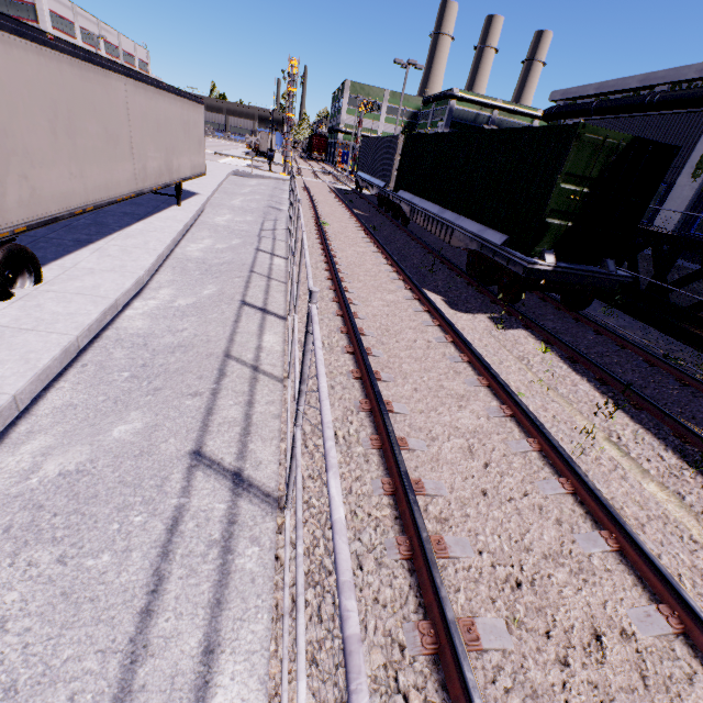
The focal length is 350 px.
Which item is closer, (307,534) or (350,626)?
(350,626)

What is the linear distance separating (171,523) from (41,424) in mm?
2410

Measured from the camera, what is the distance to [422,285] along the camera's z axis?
9844mm

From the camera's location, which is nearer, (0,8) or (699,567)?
(699,567)

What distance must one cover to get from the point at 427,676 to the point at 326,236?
12670 mm

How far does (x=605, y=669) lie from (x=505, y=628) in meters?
0.70

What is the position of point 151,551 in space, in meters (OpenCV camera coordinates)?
(-1.60, 1.60, 2.81)

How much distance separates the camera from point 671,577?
2.96m

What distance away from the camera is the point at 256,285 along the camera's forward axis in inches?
322

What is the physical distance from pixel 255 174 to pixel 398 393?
30834 millimetres

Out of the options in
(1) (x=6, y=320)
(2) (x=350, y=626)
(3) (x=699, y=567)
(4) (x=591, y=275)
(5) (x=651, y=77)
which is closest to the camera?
(2) (x=350, y=626)

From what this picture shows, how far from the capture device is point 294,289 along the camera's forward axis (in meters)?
5.24

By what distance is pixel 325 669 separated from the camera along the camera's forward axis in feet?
7.47

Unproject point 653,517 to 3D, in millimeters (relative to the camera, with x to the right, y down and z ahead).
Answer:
(3324, 1835, 3875)

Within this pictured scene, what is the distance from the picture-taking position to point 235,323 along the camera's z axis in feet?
20.9

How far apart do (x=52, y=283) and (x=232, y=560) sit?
20.2ft

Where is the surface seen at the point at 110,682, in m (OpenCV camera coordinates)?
(-1.46, 2.01, 2.13)

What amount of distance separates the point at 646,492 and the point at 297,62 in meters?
37.3

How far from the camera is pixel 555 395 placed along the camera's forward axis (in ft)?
19.9

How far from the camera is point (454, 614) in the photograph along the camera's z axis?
242cm

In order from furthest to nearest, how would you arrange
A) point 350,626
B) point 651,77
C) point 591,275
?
1. point 651,77
2. point 591,275
3. point 350,626

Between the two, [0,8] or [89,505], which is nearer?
[89,505]

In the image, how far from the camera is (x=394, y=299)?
27.8 ft
